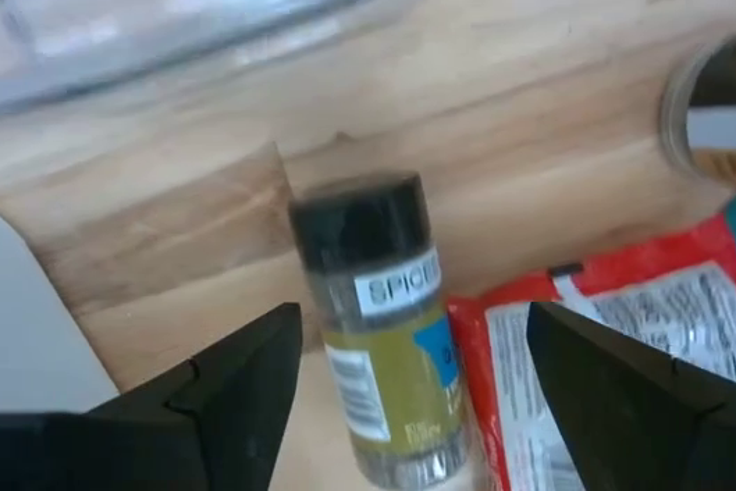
Prompt: How far sideways must you move the gripper to be aligned with the black cap?
Response: left 1.7 centimeters

Prompt: Break down the path from the hand to the small spice jar into its three gripper-frame parts.
Response: left 1.0 centimeters, then down 1.8 centimeters, then forward 2.4 centimeters

Prompt: Ignoring left-right and up-down, how far ahead of the fingers along the tool axis is the black cap?
A) 6.1 centimeters
B) 2.9 centimeters
C) 1.3 centimeters
Response: B

Prompt: Determine if the end effector, advanced 2 centimeters along its pointing direction, would still be short of the red noodle packet.
A) Yes
B) No
Response: A

Prompt: Is the red noodle packet positioned to the left or right of the gripper in this frame?
A) left
B) right
Response: B

